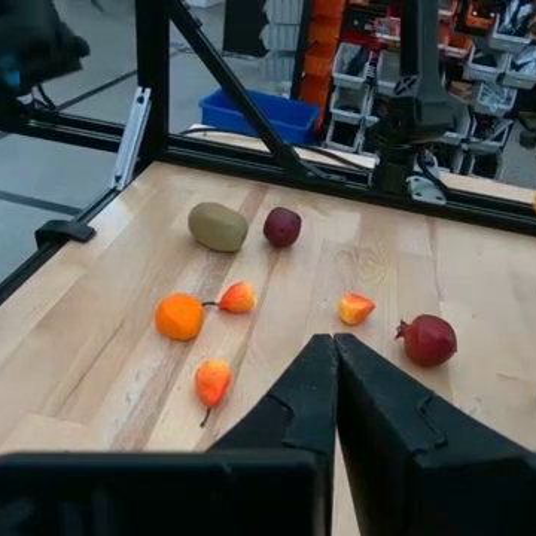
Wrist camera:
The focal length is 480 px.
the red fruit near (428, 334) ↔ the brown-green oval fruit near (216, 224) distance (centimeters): 25.7
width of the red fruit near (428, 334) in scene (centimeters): 4.7
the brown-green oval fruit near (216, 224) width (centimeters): 6.9
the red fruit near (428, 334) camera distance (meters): 0.436
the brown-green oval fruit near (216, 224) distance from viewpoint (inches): 21.4
